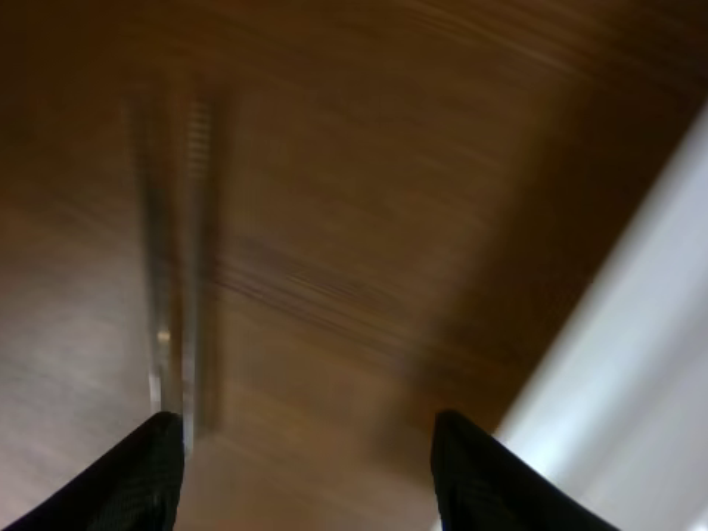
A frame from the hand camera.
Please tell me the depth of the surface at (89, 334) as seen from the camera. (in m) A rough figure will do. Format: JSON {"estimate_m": 0.30}
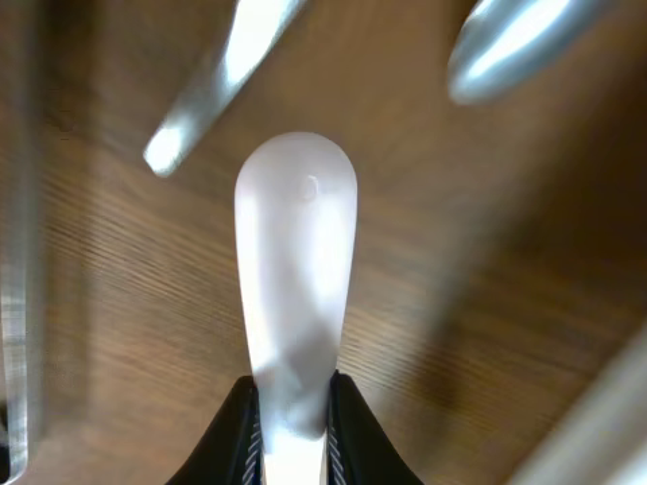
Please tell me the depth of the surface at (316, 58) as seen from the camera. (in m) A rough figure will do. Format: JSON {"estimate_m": 0.13}
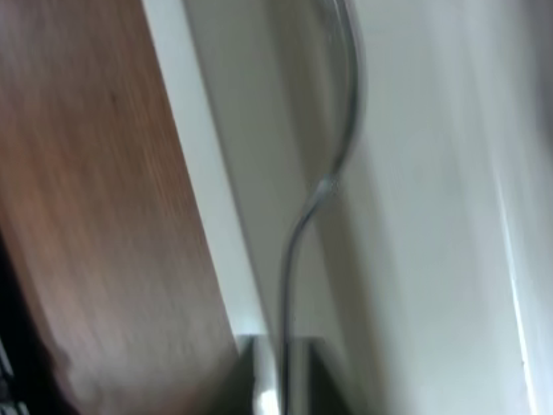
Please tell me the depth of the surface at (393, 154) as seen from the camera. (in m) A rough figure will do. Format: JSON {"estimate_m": 0.17}
